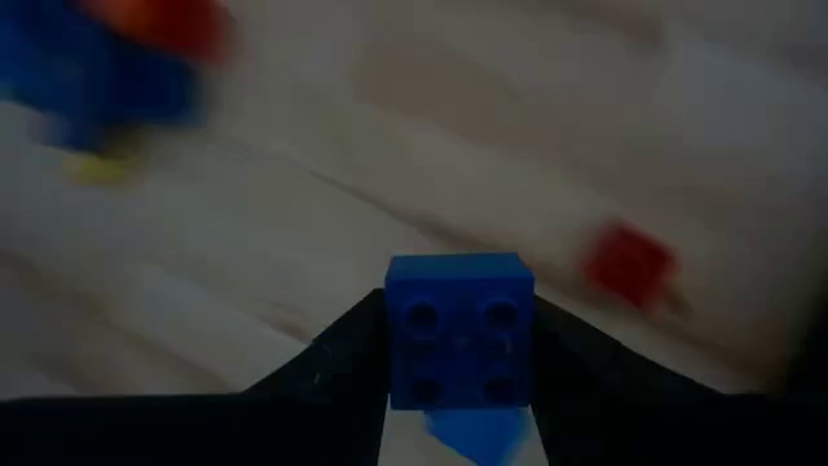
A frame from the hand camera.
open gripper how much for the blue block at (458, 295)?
30mm

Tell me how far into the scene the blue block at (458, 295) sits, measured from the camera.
88mm

